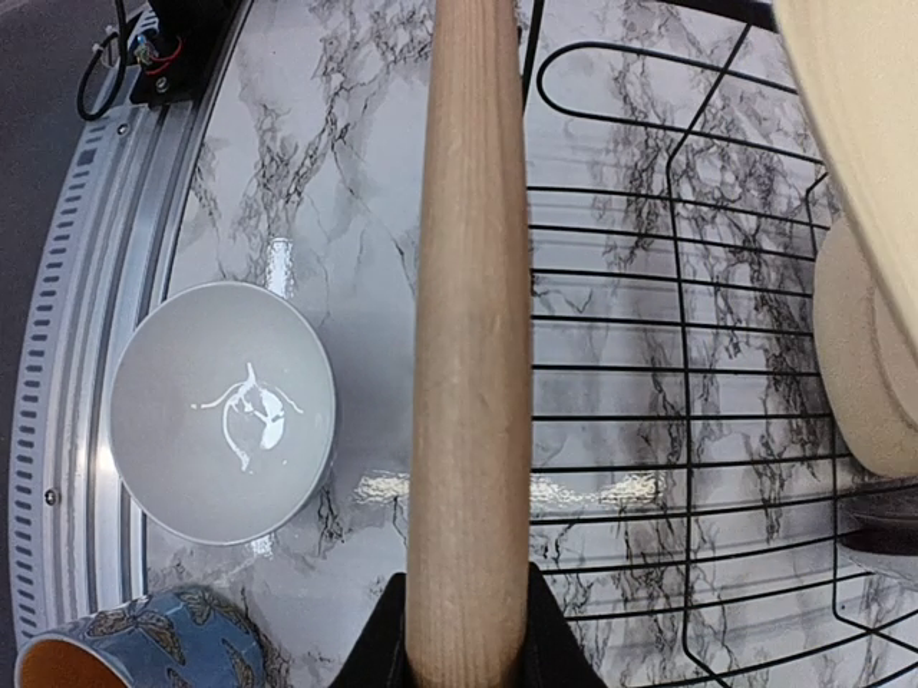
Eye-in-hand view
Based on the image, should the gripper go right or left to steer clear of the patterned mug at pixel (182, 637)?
right

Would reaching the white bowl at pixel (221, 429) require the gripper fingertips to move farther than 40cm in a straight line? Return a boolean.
false

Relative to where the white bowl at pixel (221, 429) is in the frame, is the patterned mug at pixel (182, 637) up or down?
down

